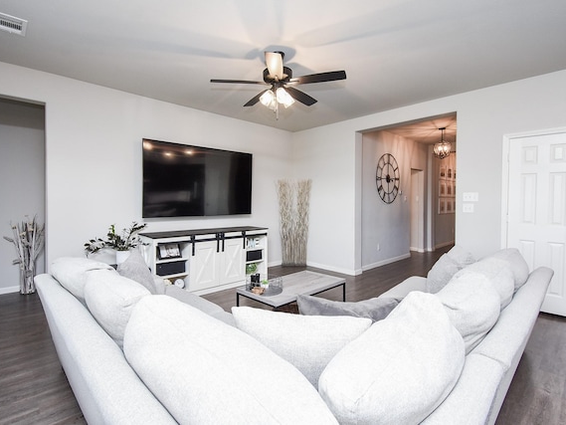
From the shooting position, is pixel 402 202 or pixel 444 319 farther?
pixel 402 202

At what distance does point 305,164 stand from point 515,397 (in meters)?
4.51

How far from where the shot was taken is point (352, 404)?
0.67 metres

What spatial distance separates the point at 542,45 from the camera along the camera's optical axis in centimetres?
286

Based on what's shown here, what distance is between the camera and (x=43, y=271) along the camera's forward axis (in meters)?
3.89

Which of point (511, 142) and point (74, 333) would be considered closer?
point (74, 333)

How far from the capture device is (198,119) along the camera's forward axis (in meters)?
4.67

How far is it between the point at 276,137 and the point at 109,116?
2813 mm

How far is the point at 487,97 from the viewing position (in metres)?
3.83

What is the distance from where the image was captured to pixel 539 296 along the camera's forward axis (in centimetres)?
175

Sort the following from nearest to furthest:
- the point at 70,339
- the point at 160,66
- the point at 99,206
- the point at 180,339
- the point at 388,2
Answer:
1. the point at 180,339
2. the point at 70,339
3. the point at 388,2
4. the point at 160,66
5. the point at 99,206

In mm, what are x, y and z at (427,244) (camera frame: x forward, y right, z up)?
(7657, 3466, -769)

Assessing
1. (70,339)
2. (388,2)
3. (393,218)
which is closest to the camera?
(70,339)

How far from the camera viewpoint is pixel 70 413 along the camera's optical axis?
171cm

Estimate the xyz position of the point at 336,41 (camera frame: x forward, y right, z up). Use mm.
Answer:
(2721, 461, 1482)

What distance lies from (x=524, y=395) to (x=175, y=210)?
395 cm

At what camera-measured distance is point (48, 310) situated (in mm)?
1539

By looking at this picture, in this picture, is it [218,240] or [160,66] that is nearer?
[160,66]

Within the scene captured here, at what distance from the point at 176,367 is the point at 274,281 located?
2.23 metres

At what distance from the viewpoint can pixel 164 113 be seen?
4.30 metres

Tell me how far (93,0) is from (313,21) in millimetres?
1594

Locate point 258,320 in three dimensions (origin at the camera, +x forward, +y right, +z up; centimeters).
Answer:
(101, -8, -35)

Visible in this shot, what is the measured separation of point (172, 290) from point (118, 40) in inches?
86.9
